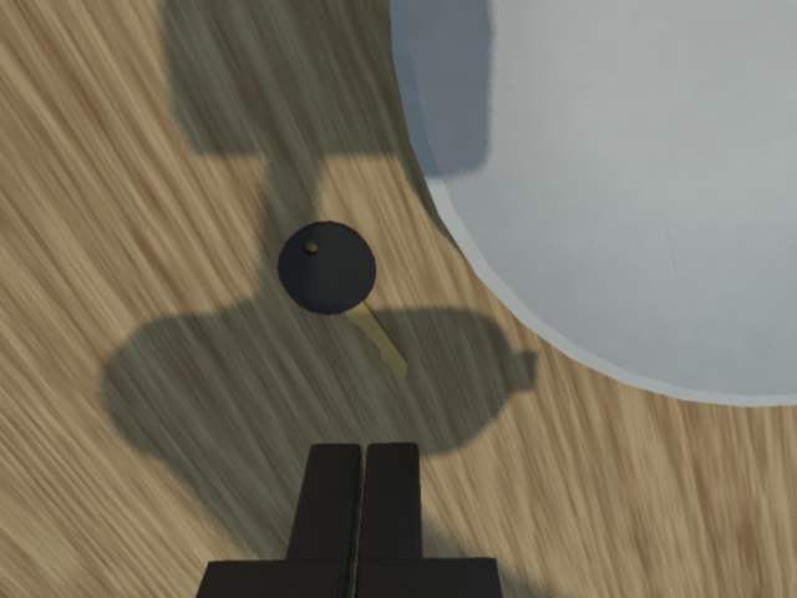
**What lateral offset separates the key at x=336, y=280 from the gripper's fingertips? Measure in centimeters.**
1.1 cm to the left

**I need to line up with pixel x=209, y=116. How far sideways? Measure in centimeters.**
4.1 cm to the left

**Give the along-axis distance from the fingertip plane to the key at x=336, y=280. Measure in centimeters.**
roughly 5.3 cm

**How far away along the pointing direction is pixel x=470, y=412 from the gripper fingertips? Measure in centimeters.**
roughly 5.8 cm

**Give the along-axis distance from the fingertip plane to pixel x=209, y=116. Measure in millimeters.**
roughly 56 mm

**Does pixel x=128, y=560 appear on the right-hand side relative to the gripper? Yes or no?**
no

